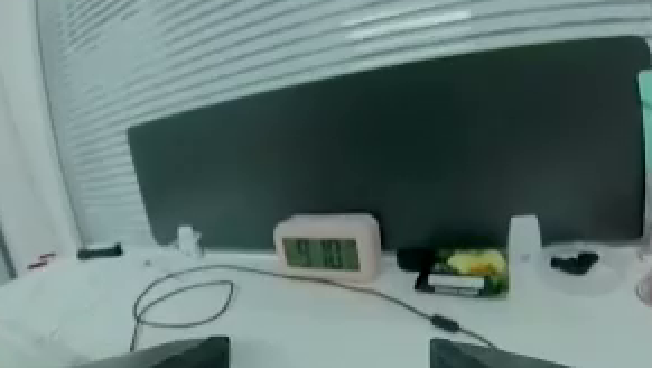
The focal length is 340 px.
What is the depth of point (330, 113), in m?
0.427
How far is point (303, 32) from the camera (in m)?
0.482
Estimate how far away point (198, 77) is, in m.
0.571
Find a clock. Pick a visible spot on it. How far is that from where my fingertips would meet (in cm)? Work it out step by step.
Where the fingertips would meet: pixel (299, 339), depth ≈ 10.7 cm
Clock: pixel (312, 243), depth ≈ 42.6 cm
Ahead = object depth - fingertip depth = 42.6 - 10.7 = 31.9 cm
Right of the fingertips ≈ -0.2 cm
Down from the fingertips ≈ 2.8 cm
Distance = √(ahead² + right² + down²) = √(31.9² + (-0.2)² + 2.8²) = 32.0 cm
